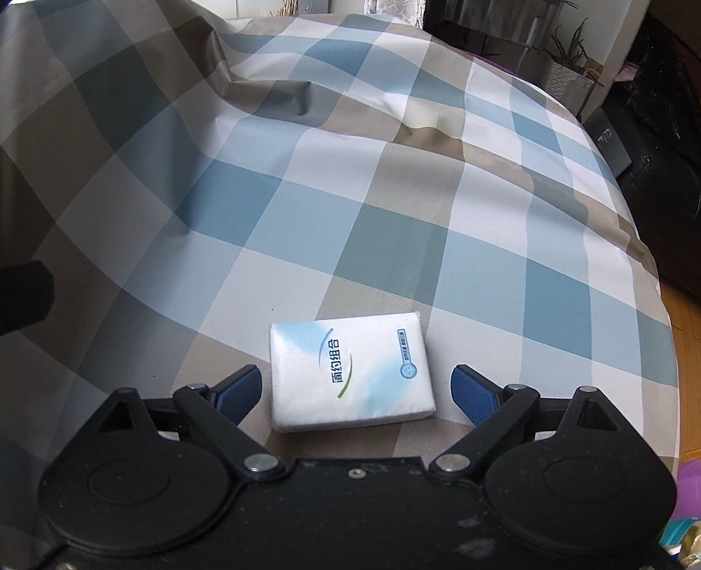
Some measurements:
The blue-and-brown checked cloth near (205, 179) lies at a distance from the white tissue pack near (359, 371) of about 6.9 in.
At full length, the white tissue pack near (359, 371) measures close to 2.8 in.
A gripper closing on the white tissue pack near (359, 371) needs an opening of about 2.0 in.
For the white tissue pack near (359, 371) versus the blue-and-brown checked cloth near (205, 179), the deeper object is the blue-and-brown checked cloth.
